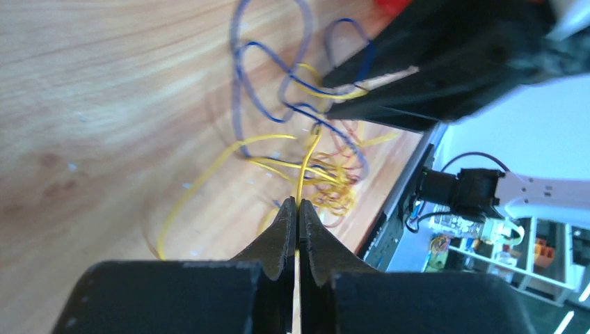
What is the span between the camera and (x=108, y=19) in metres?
0.107

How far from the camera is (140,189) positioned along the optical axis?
13.1 cm

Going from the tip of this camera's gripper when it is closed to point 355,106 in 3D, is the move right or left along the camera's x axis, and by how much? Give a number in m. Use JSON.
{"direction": "right", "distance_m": 0.038}

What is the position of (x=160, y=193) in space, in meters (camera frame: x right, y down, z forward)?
(-0.065, 0.011, 0.140)

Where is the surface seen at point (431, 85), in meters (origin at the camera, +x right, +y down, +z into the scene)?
(0.075, -0.048, 0.171)

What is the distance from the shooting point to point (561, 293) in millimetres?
3526

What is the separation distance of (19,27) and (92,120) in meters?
0.033

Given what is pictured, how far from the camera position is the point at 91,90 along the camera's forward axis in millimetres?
108

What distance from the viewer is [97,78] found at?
108 millimetres

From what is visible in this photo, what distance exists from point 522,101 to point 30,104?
0.856 m

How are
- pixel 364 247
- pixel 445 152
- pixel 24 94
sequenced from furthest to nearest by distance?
pixel 445 152 → pixel 364 247 → pixel 24 94

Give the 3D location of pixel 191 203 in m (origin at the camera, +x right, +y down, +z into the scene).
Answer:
(-0.057, 0.018, 0.156)

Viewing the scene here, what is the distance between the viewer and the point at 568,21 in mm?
149

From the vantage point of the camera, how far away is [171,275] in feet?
0.109

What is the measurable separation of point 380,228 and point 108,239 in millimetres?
400

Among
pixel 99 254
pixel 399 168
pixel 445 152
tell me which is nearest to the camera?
pixel 99 254

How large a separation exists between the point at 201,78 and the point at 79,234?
0.084 meters

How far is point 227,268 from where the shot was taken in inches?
1.33

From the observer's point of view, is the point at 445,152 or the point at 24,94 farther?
the point at 445,152

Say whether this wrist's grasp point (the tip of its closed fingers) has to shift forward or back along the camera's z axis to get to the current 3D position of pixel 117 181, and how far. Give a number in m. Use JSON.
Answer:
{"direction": "back", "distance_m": 0.027}

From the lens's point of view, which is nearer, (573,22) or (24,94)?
(24,94)

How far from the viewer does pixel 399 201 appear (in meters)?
0.515

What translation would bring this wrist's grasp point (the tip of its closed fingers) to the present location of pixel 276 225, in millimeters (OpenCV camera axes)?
(-7, 2, -44)

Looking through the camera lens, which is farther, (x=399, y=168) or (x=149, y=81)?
(x=399, y=168)

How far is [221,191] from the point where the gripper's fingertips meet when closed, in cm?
5.0

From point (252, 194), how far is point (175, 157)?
0.211 ft

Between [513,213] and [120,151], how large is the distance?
1.800ft
